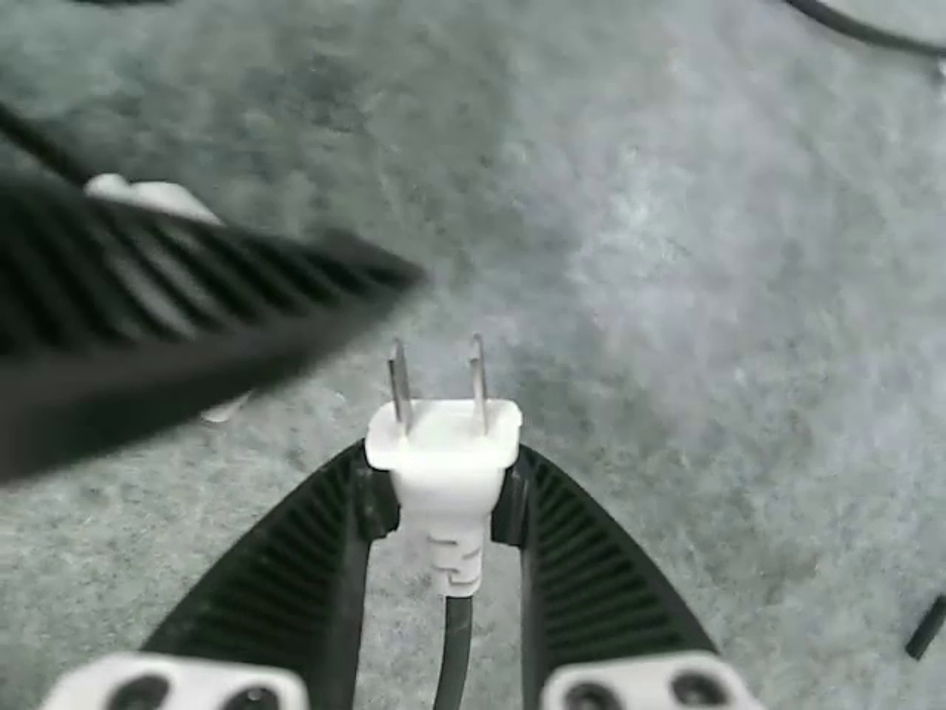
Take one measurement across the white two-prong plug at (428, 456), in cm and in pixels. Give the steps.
Real size: about 2.5 cm
Edges: (367, 438), (503, 478)
Size in pixels = sqrt((503 - 367)^2 + (478 - 438)^2) = 142 px
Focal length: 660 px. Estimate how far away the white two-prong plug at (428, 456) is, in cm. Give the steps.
Distance from the camera = focal length * real size / size in pixels = 660 * 2.5 / 142 = 11.6 cm
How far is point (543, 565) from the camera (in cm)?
9.6
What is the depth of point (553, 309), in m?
0.174
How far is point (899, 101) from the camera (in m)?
0.170
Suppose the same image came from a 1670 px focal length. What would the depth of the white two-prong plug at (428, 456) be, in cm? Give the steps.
Distance from the camera = focal length * real size / size in pixels = 1670 * 2.5 / 142 = 29.4 cm
